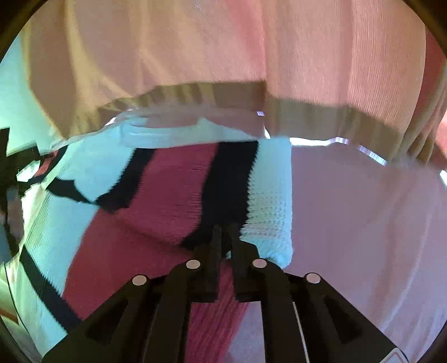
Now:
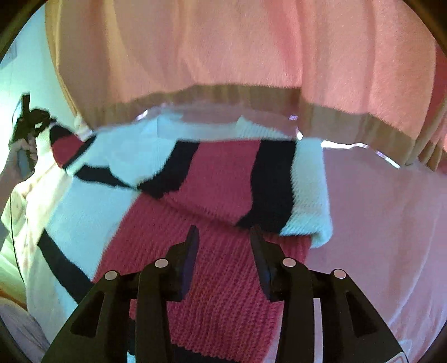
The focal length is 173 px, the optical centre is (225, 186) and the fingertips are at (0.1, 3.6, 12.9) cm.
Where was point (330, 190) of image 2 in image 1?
[297, 197]
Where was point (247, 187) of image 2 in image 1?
[198, 199]
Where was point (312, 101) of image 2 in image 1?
[278, 94]
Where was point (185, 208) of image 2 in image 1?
[135, 226]
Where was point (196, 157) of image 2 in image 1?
[150, 167]
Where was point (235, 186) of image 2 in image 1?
[186, 198]
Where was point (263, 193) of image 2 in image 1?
[213, 206]
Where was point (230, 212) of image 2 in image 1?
[177, 230]
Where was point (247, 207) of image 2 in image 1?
[194, 225]
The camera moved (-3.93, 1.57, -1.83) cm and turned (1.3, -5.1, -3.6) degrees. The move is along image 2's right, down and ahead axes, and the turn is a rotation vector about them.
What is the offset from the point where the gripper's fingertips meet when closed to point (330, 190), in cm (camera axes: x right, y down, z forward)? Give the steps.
Match in image 1: (297, 197)
Lens distortion: too large to triangulate
Depth ≈ 19.4 cm
Right of the camera ≈ 13.5 cm
Down from the camera ≈ 0.5 cm
From the fingertips = (right, down, depth) - fingertips = (13.5, 0.5, 19.4) - (0.1, 3.6, 12.9) = (13.4, -3.1, 6.5) cm
Between the fingers? no
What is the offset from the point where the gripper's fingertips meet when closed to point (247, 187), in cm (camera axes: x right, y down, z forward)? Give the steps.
Match in image 1: (198, 199)
Lens distortion: small
Without the rotation = (198, 199) rotated by (-1.3, 5.1, 3.6) degrees = (213, 202)
Parallax in x = 213 - 247 = -34 px
Pixels from centre = 213 - 225 = -12 px
Depth = (focal length × move right - pixels from centre × move ahead) / parallax = (173 × (-3.93) - (-12) × (-1.83)) / (-34) = (-679.89 - 21.96) / (-34) = -701.85 / (-34) = 20.6 cm
Right of the camera = (x - centre x) × depth / focal length = (247 - 225) × 20.6 / 173 = 2.6 cm
Down from the camera = (y - centre y) × depth / focal length = (187 - 186) × 20.6 / 173 = 0.1 cm
From the fingertips = (right, down, depth) - fingertips = (2.6, 0.1, 20.6) - (0.1, 3.6, 12.9) = (2.5, -3.5, 7.7) cm
Between the fingers? no
